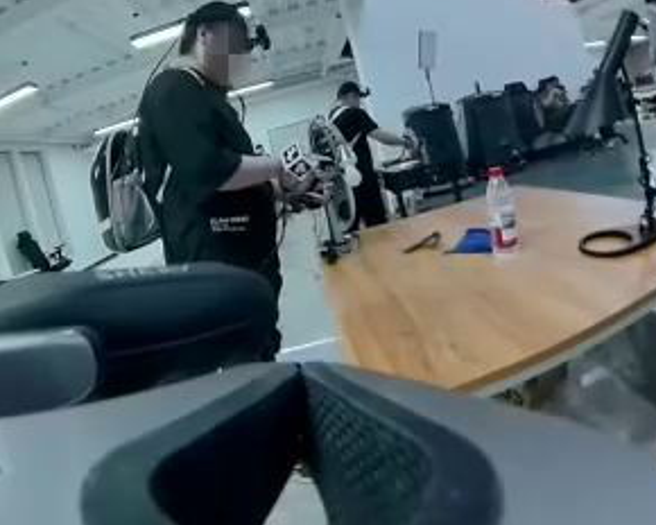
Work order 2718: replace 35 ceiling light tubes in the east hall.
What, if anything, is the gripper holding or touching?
The gripper does not appear to be holding anything.
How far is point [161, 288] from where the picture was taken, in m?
Estimated at 0.14 meters.
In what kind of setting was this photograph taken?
An indoor workshop or laboratory
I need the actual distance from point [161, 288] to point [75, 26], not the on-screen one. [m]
Somewhere around 3.72 meters.
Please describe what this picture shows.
Two people in dark clothing and caps stand in a bright indoor workspace, the nearer one wearing a backpack and handling a device beside a wooden table, with parts of a gripper visible in the foreground.
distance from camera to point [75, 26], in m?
It's 2.17 meters away.
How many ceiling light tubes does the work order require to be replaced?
35 light tubes
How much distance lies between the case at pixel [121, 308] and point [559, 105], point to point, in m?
Best guess: 5.77 meters.
